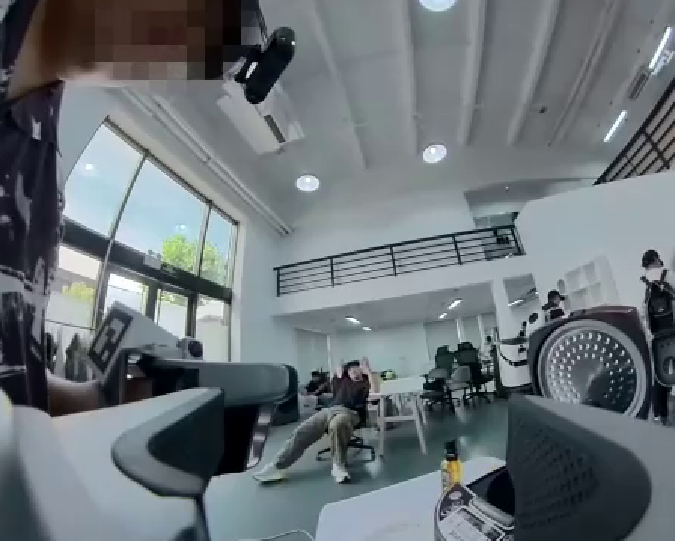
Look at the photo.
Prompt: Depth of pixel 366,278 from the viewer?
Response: Pixel 366,278 lies at roughly 532 centimeters from the camera.

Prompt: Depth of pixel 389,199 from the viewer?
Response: Pixel 389,199 lies at roughly 571 centimeters from the camera.

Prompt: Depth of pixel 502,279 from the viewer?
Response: Pixel 502,279 lies at roughly 412 centimeters from the camera.

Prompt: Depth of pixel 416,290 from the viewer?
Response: Pixel 416,290 lies at roughly 471 centimeters from the camera.

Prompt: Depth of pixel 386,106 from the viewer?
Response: Pixel 386,106 lies at roughly 443 centimeters from the camera.

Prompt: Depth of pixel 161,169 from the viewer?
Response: Pixel 161,169 lies at roughly 336 centimeters from the camera.

